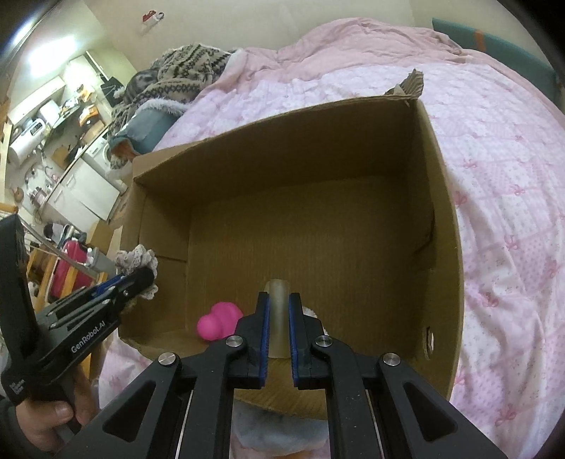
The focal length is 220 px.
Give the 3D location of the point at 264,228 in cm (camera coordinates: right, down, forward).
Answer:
(-1.8, -1.8, 23.7)

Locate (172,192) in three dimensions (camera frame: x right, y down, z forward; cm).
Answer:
(-13.6, -6.5, 24.3)

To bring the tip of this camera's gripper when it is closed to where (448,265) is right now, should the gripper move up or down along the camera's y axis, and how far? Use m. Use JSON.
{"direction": "up", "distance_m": 0.026}

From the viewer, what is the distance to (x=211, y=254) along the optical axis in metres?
0.262

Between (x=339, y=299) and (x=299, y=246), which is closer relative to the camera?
(x=339, y=299)

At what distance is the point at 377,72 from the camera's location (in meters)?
0.470

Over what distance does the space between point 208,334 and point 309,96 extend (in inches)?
24.03

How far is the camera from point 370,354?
163mm

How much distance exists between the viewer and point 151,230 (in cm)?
22.8

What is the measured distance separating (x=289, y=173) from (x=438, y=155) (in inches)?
5.66

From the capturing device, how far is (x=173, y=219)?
10.25 inches

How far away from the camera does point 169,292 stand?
24.7cm

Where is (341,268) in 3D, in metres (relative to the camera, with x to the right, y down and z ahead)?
(0.056, 0.022, 0.195)

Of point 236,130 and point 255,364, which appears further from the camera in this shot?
point 236,130

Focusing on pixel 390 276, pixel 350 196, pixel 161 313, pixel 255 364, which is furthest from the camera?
pixel 161 313

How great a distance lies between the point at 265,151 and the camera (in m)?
0.169

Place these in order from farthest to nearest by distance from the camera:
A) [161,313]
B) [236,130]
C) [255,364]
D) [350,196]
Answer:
[161,313] > [350,196] > [236,130] > [255,364]

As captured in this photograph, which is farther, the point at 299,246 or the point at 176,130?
the point at 176,130

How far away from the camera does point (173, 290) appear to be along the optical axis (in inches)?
9.93

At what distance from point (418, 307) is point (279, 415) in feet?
0.459

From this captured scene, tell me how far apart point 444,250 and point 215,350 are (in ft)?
0.398

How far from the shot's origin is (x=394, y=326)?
16.3 cm

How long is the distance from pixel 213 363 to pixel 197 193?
22.8cm

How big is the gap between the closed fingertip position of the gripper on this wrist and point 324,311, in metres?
0.079

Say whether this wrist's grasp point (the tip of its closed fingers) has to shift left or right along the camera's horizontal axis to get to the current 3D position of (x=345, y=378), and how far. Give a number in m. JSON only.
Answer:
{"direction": "right", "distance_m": 0.019}

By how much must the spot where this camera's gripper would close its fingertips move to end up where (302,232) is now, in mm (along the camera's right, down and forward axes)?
(21, -49, 88)

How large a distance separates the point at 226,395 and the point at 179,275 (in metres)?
0.242
